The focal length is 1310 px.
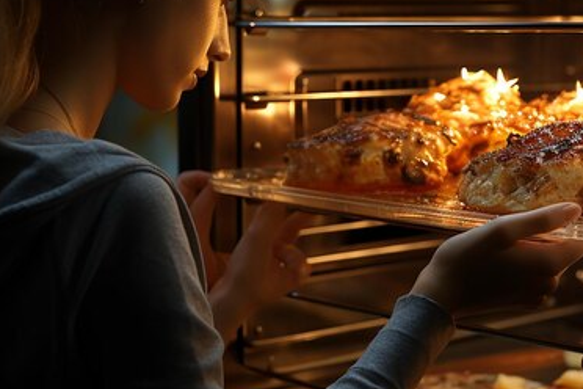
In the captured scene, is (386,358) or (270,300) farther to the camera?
(270,300)

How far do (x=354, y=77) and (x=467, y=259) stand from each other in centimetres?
76

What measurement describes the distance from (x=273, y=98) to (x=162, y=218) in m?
0.73

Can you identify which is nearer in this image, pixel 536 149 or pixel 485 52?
pixel 536 149

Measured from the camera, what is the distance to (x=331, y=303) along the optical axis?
169 centimetres

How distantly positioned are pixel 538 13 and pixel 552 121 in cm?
36

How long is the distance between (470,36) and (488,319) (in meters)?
0.46

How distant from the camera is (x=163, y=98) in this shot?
1.25m

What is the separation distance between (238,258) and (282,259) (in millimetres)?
69

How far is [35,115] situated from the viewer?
47.1 inches

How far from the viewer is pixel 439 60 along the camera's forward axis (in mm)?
2039

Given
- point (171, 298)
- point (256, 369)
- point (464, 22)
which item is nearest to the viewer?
point (171, 298)

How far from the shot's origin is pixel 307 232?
1911mm

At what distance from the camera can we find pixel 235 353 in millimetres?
1831

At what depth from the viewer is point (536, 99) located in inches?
81.1

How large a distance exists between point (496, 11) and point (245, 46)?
45cm

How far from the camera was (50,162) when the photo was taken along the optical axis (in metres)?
1.09

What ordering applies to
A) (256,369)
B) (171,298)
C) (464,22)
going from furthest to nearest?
(256,369)
(464,22)
(171,298)

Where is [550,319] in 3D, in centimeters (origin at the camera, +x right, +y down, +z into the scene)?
(44, 21, 219)

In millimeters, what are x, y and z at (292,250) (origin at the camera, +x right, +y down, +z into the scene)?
(1, 74, 1748)

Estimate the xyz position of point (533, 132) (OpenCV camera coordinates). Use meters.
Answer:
(0.30, -0.08, 1.58)

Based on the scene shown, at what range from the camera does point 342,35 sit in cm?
192

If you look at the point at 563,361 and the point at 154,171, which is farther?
the point at 563,361
